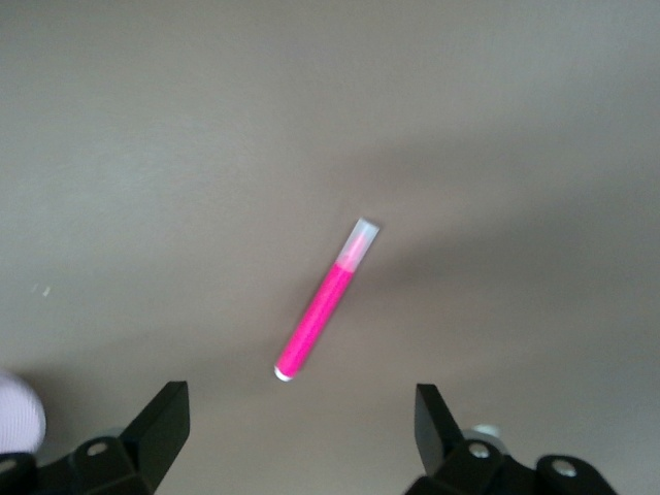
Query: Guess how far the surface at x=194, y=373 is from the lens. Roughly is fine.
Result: 31 cm
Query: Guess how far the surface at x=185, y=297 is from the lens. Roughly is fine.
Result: 29 cm
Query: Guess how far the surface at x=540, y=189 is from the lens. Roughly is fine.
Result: 28 cm
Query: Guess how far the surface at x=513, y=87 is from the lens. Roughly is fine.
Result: 26 cm
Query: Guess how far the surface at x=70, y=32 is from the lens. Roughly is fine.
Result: 25 cm
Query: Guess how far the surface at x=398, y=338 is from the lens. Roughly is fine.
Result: 30 cm
